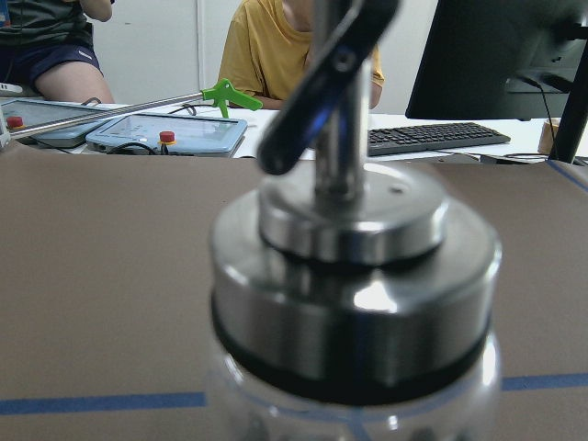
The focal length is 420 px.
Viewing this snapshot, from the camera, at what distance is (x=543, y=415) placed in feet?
0.828

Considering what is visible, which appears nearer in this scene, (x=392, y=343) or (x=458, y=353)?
(x=392, y=343)

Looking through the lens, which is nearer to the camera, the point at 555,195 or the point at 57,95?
the point at 555,195

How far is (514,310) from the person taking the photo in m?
0.338

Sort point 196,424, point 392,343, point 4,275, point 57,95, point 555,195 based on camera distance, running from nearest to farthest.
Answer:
point 392,343
point 196,424
point 4,275
point 555,195
point 57,95

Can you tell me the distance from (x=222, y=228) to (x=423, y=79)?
536mm

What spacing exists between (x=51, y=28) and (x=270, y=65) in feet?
2.427

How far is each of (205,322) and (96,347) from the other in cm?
7.2

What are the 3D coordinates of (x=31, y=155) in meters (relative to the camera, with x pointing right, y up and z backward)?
(-0.341, 0.082, -0.549)

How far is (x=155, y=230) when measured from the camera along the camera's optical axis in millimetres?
411

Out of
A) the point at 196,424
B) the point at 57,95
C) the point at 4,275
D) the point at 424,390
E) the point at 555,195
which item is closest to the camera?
the point at 424,390

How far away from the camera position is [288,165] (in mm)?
171

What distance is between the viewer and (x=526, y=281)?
0.377 meters

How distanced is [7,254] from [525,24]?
0.769 meters

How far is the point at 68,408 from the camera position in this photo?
23.5 cm

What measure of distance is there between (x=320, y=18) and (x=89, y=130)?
0.844 metres

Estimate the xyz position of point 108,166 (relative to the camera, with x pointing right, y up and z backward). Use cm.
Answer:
(-23.7, 6.6, -54.0)

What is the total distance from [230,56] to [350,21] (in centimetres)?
120.0

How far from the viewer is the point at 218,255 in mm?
219

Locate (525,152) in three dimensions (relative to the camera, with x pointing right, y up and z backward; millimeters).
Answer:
(561, 164, -1036)

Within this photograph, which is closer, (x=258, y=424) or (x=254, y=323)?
(x=254, y=323)

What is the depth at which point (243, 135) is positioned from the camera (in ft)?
3.263

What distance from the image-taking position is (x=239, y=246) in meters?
0.217
